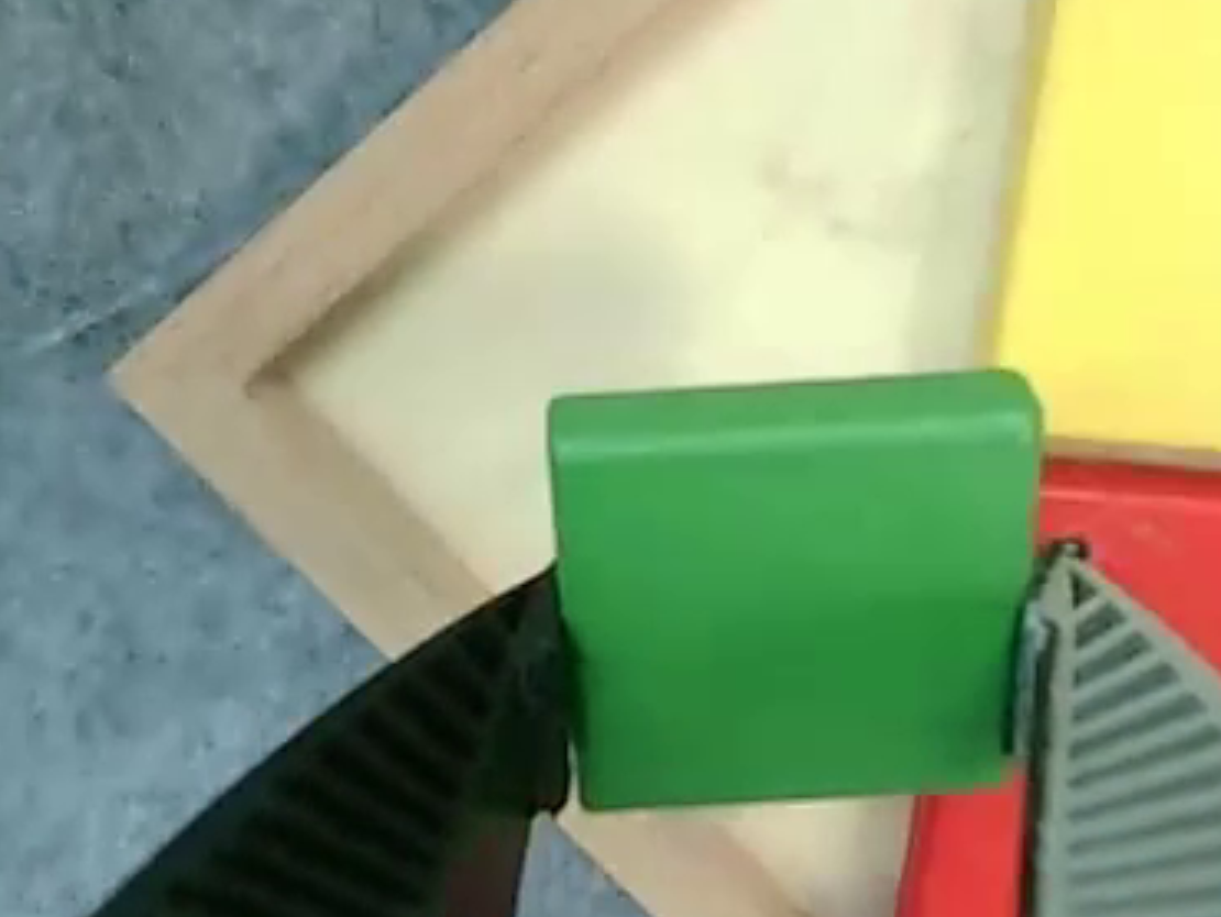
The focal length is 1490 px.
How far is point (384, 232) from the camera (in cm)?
13.9
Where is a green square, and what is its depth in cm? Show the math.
Location: (796, 516)
Opposite edges: (563, 604), (1031, 578)
Size in the image = sqrt((1031 - 563)^2 + (604 - 578)^2) = 469 px
True size: about 3.7 cm
Depth = focal length * true size / size in the image = 1490 * 3.7 / 469 = 11.8 cm
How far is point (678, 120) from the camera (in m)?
0.139
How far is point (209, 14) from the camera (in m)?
0.140
